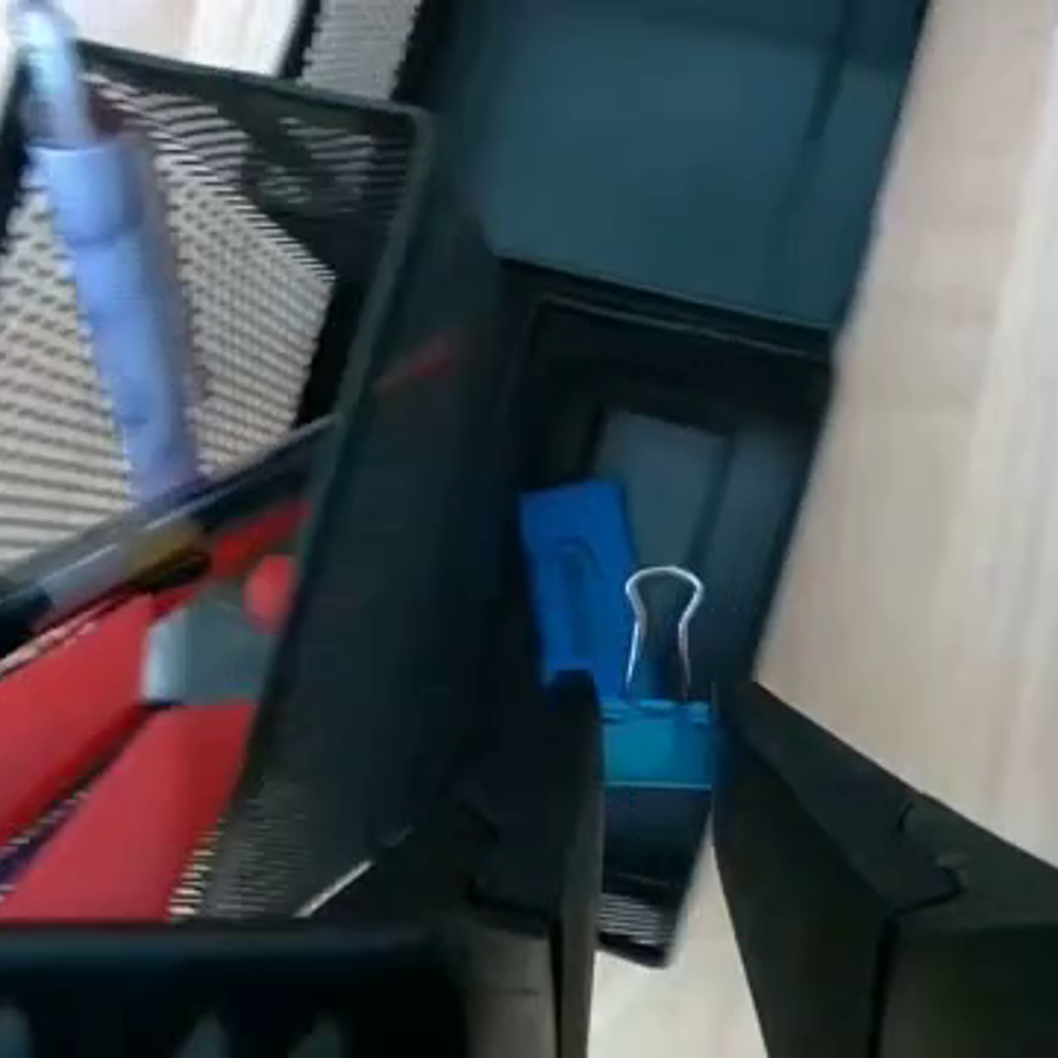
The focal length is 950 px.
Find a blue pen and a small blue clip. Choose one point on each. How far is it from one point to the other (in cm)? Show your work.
Blue pen: pixel (107, 268), depth: about 11.9 cm
Small blue clip: pixel (659, 747), depth: about 10.2 cm
Gap in the image plane: about 8.8 cm
Depth gap = 11.9 - 10.2 = 1.7 cm
Total distance = sqrt(gap in the image plane^2 + depth gap^2) = sqrt(8.8^2 + 1.7^2) = 9.0 cm
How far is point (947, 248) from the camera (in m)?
0.19
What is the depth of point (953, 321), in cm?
18.7
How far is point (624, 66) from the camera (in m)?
0.20
